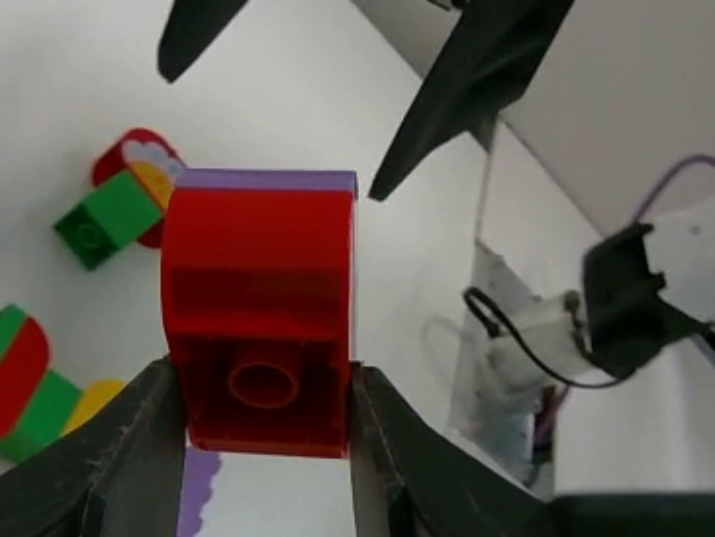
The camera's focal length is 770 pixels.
### Pixel column 181, row 212 is less than 2 inches from camera, true?
Nope.

### Next: pixel column 281, row 426 or pixel column 83, row 175, which is closer to the camera? Use a full sentence.
The nearer to the camera, of pixel column 281, row 426 and pixel column 83, row 175, is pixel column 281, row 426.

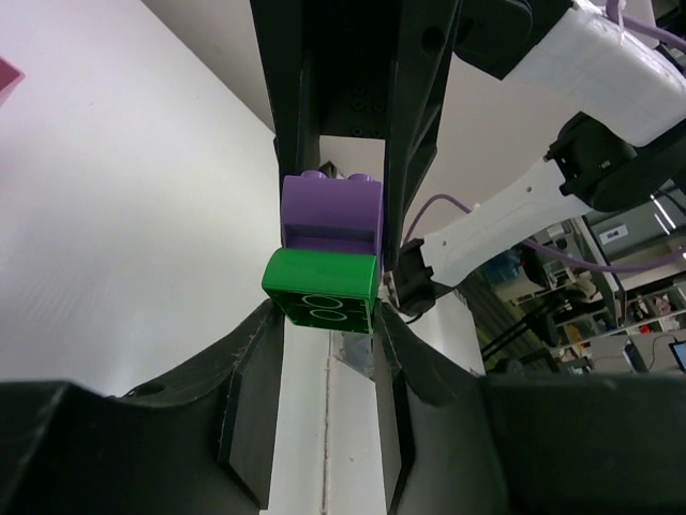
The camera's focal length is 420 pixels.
### Pixel column 503, row 266 is less than 400 inches from camera, true?
Yep.

### Next: pixel column 188, row 64 or pixel column 283, row 490, which is closer to the camera? Use a full sentence.
The nearer to the camera, of pixel column 188, row 64 and pixel column 283, row 490, is pixel column 283, row 490.

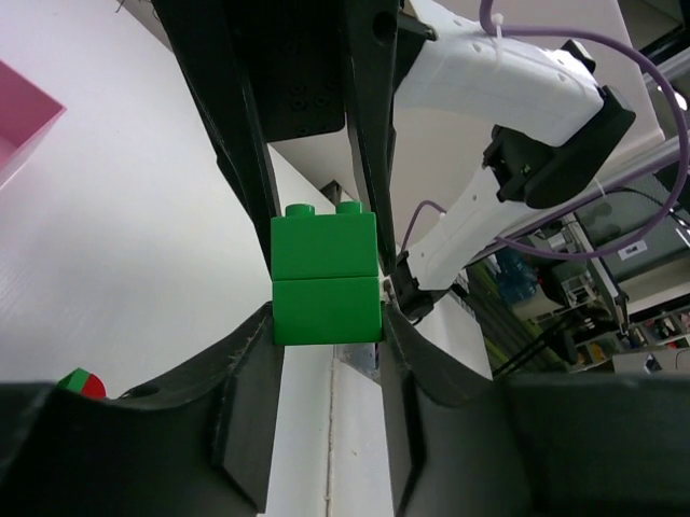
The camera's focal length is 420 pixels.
### Pixel column 410, row 390 is less than 2 inches from camera, true?
Nope.

### Next: pixel column 334, row 51 or pixel column 181, row 324, which is closer to the camera? Use a full sentence.
The nearer to the camera, of pixel column 334, row 51 and pixel column 181, row 324, is pixel column 334, row 51.

